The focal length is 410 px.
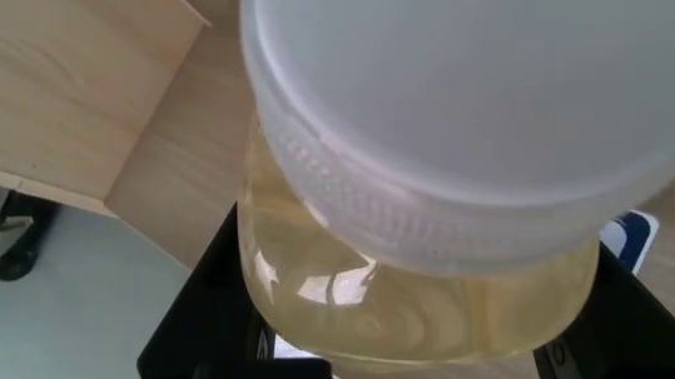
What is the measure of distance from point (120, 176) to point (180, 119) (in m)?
0.125

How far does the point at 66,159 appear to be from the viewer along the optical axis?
1.879 ft

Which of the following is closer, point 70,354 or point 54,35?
point 54,35

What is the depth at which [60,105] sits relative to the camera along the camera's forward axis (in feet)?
1.770

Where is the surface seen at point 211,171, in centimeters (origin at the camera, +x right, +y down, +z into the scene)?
(-16.6, -2.3, 54.5)

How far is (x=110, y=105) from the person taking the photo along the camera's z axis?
0.587 metres

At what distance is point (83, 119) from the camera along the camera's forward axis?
1.863 ft

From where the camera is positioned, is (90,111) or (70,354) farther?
(70,354)

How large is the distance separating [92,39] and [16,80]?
99 millimetres

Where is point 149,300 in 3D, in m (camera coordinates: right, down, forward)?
(-0.656, 0.391, 1.454)

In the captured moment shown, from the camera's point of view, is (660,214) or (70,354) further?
(70,354)

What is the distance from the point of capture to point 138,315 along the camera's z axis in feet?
4.758

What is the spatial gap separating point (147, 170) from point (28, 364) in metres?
1.490

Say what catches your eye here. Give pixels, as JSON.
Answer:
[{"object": "white cap", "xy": [492, 73]}]

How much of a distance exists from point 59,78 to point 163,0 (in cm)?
17.3

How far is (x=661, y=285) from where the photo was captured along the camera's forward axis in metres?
0.309

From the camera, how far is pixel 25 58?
0.489m

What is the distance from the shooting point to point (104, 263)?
1.608 m
